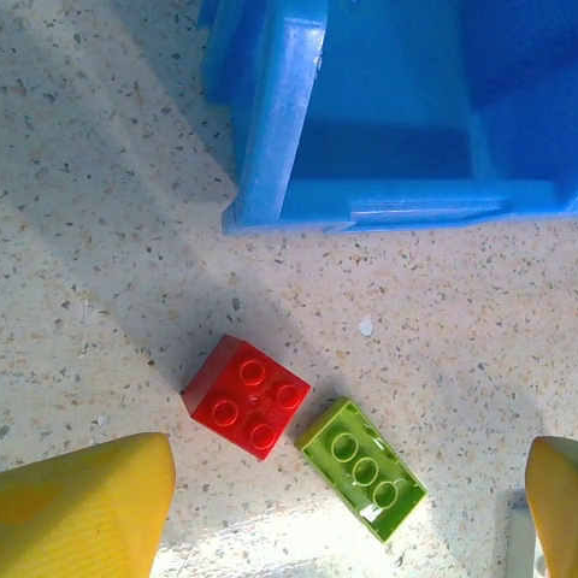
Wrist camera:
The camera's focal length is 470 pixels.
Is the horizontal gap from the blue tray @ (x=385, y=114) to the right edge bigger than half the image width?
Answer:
No
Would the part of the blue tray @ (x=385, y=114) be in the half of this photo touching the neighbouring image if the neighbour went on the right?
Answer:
Yes
